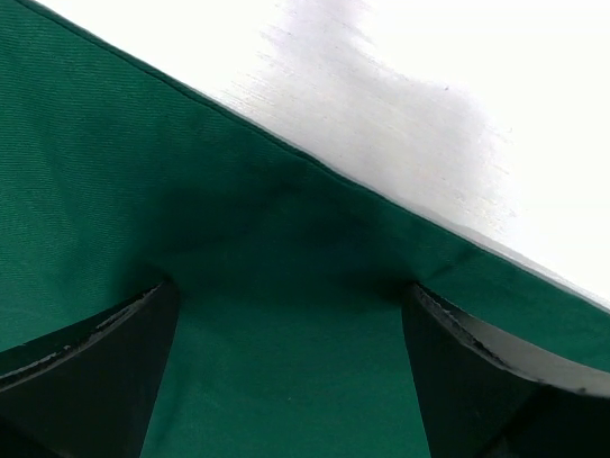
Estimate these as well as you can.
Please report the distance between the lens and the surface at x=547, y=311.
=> 15.2 centimetres
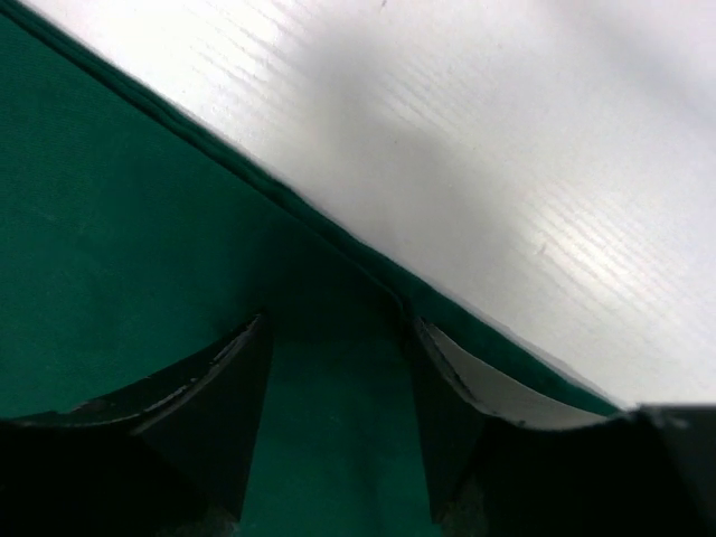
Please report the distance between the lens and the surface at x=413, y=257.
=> 14.7 centimetres
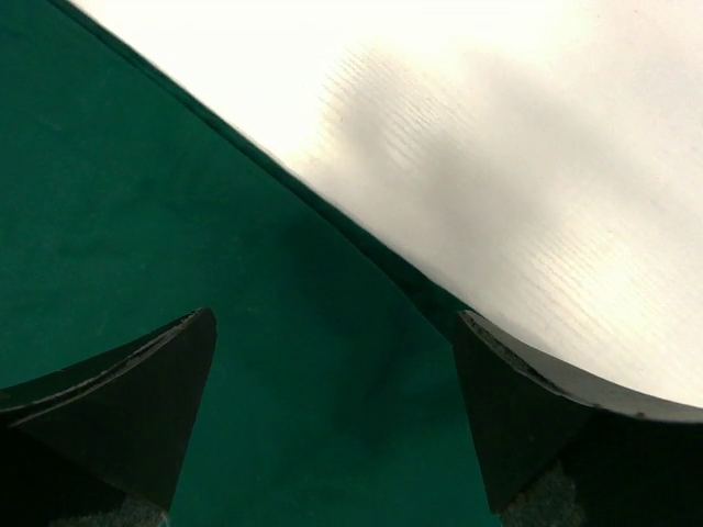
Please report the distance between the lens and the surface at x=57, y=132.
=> 19.7 centimetres
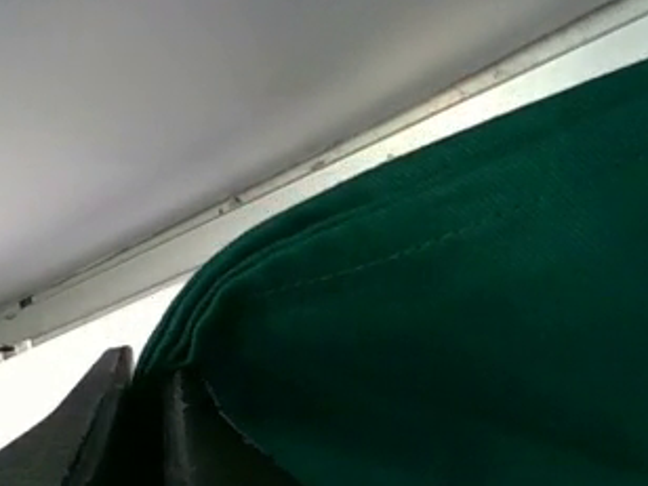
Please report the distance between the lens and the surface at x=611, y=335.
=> 16.9 centimetres
